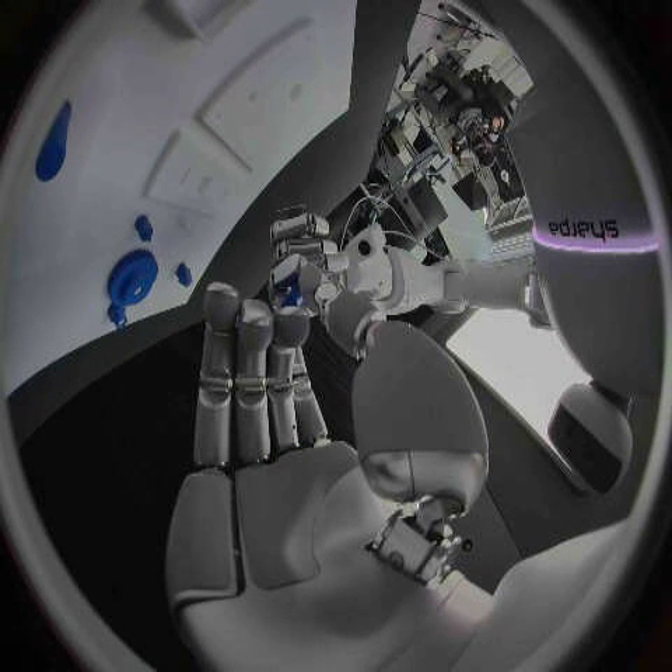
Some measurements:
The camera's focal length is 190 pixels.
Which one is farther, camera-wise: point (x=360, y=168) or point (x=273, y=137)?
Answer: point (x=360, y=168)
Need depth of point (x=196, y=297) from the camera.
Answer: roughly 33.3 centimeters
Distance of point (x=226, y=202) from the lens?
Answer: roughly 19.5 centimeters
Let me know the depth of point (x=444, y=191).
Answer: roughly 228.6 centimeters
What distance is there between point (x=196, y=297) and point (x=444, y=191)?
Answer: roughly 331.1 centimeters
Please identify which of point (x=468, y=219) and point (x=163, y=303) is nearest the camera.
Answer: point (x=163, y=303)
